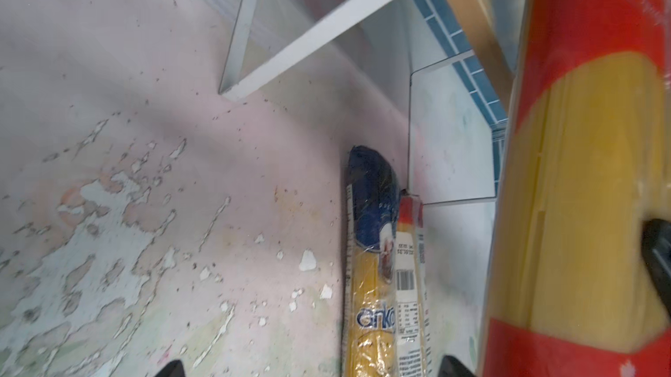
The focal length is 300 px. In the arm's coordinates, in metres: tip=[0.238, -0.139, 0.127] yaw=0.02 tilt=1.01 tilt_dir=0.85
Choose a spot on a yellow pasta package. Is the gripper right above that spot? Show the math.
Yellow pasta package: at (370, 366)
Spot straight below the gripper: (165, 315)
Error right in the picture ≈ 0.166 m
Error up in the picture ≈ -0.057 m
Picture right, in the arm's axes = (cos(yaw), sin(yaw)) = (cos(0.02), sin(0.02)) = (1.000, 0.020)
Picture up, in the arm's axes = (-sin(yaw), cos(yaw)) = (-0.020, 1.000)
Move = error right · picture right + error up · picture up = 0.166 · (1.000, 0.020) + (-0.057) · (-0.020, 1.000) = (0.167, -0.054) m
Goal = tip + move = (0.238, -0.139) + (0.167, -0.054) = (0.405, -0.193) m
Length of the move = √(0.167² + (-0.054)²) = 0.176 m
Lined up (within 0.02 m)? 0.176 ≥ 0.02, so no
